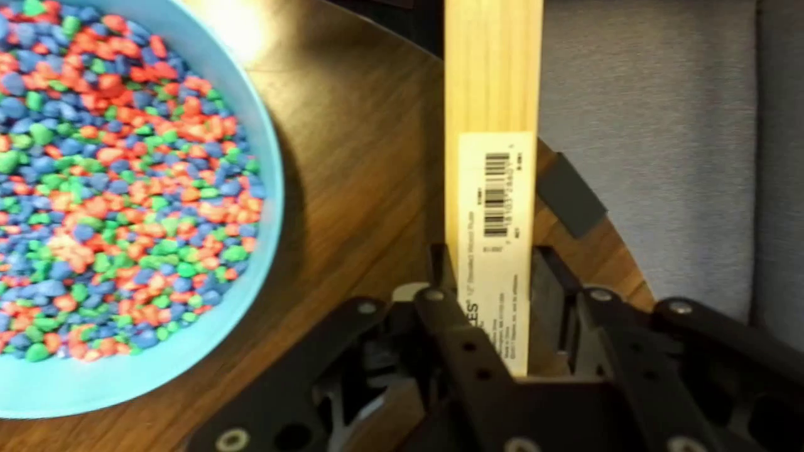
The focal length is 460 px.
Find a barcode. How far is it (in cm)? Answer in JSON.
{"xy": [495, 225], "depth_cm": 16.6}
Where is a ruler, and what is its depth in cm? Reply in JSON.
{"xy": [492, 27], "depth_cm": 15.2}
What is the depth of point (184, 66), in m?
0.20
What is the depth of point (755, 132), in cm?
105.0
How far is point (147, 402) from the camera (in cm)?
24.9
